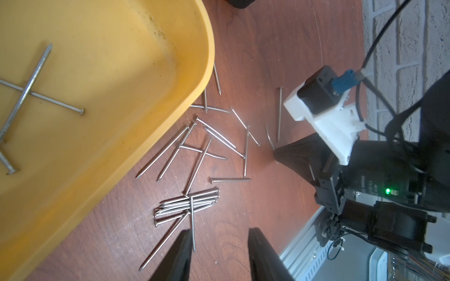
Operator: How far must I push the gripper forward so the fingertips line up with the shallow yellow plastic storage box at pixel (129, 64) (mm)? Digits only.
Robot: 103
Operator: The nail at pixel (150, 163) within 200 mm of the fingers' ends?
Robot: yes
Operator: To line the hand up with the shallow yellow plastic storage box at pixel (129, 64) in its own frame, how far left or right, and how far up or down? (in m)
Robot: left by 0.09, then up by 0.08
